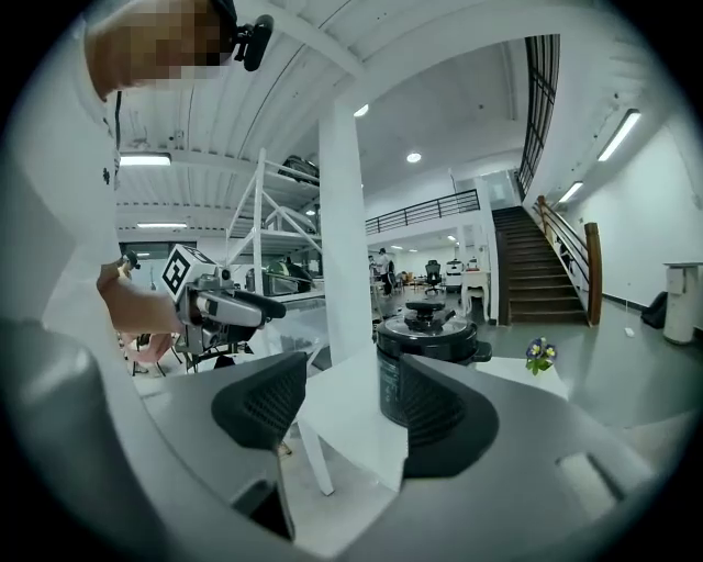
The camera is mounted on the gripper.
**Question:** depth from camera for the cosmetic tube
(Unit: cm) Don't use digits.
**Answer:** Not in view

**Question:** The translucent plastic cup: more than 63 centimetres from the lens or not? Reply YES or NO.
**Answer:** Not in this picture

